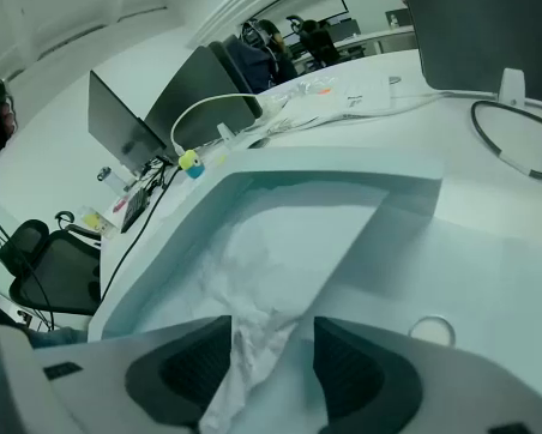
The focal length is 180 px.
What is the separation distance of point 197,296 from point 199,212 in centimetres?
9.0

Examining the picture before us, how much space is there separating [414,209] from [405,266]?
0.050m

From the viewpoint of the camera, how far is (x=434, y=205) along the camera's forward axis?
108 mm

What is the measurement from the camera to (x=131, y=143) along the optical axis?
0.602 meters

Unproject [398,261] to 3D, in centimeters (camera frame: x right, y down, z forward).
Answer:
(9.1, 3.1, 11.1)

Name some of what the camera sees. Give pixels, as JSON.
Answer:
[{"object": "large shallow white tray", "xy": [409, 187]}]

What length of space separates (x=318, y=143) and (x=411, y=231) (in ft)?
0.649

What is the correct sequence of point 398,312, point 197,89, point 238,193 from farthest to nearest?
1. point 197,89
2. point 238,193
3. point 398,312

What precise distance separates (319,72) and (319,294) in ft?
3.125

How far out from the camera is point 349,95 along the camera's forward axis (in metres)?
0.321

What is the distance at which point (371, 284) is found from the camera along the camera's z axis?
111 mm

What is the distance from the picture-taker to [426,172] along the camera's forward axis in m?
0.079

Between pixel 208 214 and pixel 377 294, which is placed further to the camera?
pixel 208 214

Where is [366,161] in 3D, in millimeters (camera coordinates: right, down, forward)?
(61, -36, 106)

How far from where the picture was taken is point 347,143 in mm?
232

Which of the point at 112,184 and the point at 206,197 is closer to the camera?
the point at 206,197

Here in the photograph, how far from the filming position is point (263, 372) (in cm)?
10.0

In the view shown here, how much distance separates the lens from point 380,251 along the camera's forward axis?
0.402 ft
